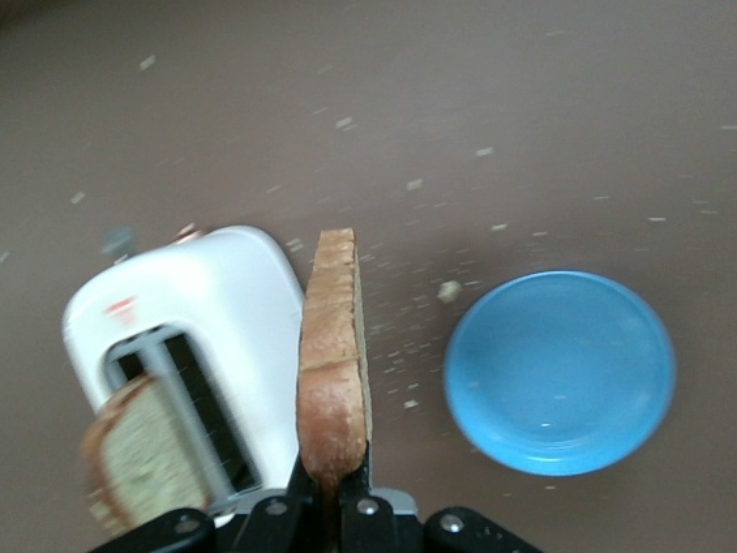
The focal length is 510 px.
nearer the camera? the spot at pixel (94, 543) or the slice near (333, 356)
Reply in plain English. Should be the slice near (333, 356).
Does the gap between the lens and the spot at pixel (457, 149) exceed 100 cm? nope
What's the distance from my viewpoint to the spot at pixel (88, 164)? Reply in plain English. I'd say 50.6 cm.
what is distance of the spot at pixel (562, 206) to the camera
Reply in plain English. Looks like 45.4 cm.
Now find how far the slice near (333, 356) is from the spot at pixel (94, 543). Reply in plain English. My estimate is 63.4 cm.
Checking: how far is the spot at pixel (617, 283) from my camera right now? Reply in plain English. The camera is 45.9 cm from the spot at pixel (617, 283).
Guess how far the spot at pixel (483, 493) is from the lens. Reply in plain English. Its depth is about 51.8 cm.
